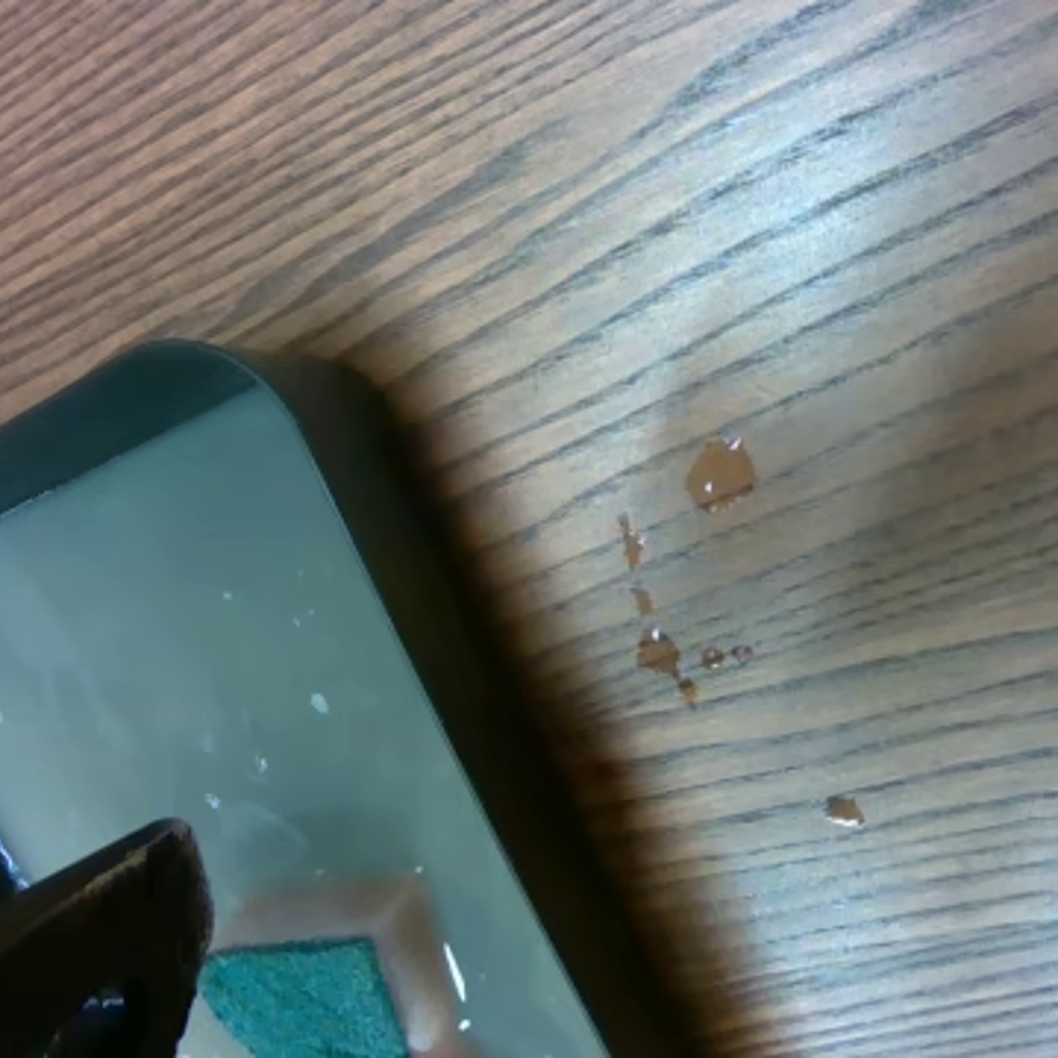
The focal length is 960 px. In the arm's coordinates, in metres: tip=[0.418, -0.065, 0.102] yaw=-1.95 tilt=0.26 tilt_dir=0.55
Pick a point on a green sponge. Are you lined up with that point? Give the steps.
Green sponge: at (298, 997)
Spot straight below the gripper: (771, 557)
Offset right in the image ≈ -0.102 m
Offset up in the image ≈ -0.105 m
Image right, in the arm's axes = (cos(yaw), sin(yaw)) = (cos(-1.95), sin(-1.95)) = (-0.370, -0.929)
Image up, in the arm's axes = (-sin(yaw), cos(yaw)) = (0.929, -0.370)
Move = offset right * image right + offset up * image up = -0.102 * (-0.370, -0.929) + (-0.105) * (0.929, -0.370) = (-0.060, 0.134) m
Goal = tip + move = (0.418, -0.065) + (-0.060, 0.134) = (0.358, 0.069) m
Length of the move = sqrt((-0.060)^2 + 0.134^2) = 0.147 m
Lined up (within 0.02 m)? 0.147 >= 0.02, so no
